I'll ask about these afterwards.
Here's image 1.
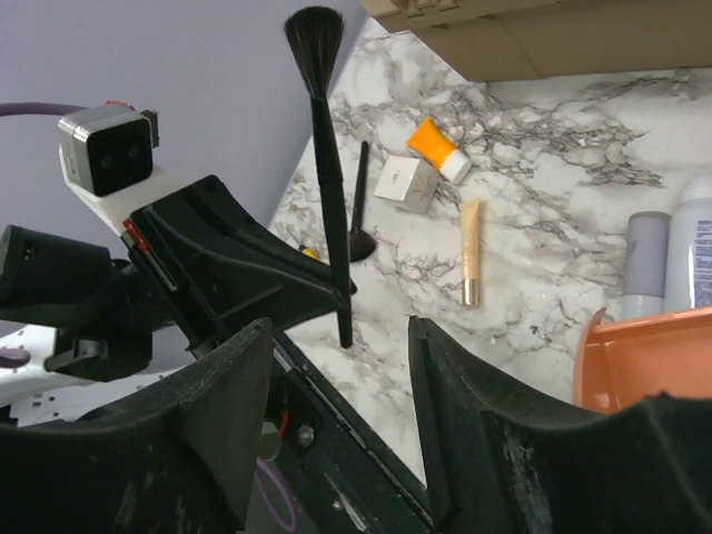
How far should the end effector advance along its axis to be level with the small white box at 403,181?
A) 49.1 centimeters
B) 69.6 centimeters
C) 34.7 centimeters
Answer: C)
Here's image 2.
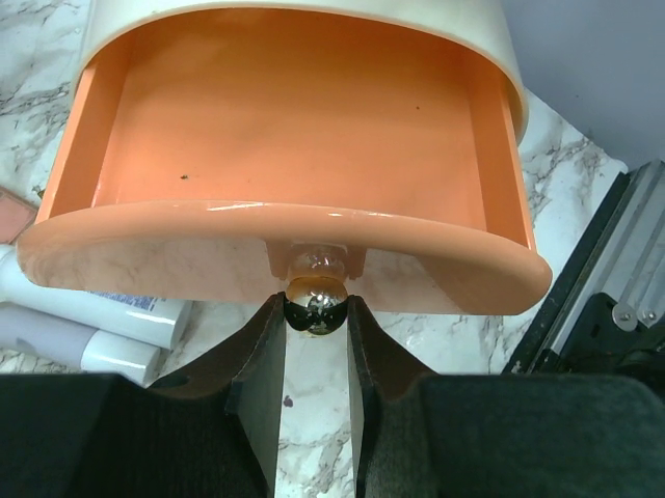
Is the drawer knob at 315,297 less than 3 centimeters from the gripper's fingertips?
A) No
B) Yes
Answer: B)
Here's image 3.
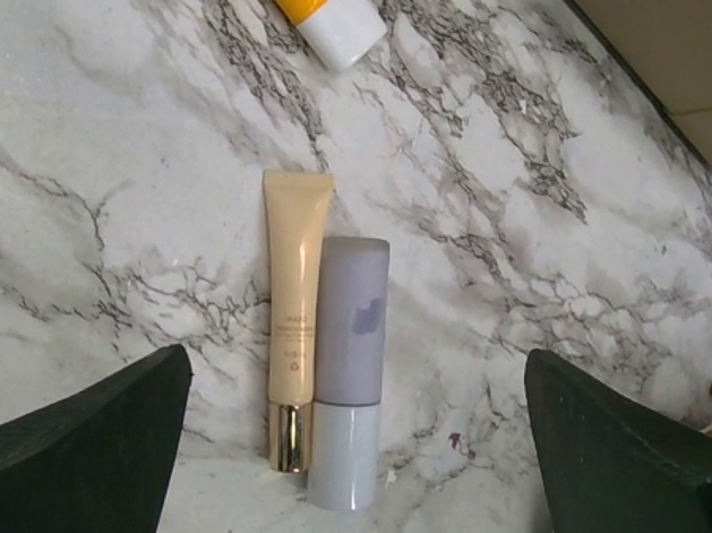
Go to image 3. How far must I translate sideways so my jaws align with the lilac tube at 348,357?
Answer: 0.8 centimeters to the left
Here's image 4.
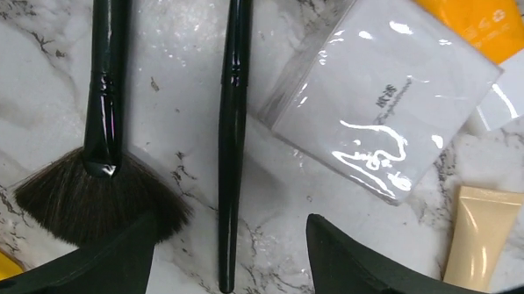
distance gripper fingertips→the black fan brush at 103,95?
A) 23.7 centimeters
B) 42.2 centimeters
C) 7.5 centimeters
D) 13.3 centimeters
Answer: C)
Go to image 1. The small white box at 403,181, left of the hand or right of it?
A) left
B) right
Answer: B)
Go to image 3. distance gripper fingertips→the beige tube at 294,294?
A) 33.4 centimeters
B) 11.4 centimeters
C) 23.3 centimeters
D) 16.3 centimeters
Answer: B)
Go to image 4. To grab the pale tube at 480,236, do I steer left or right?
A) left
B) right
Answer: B)
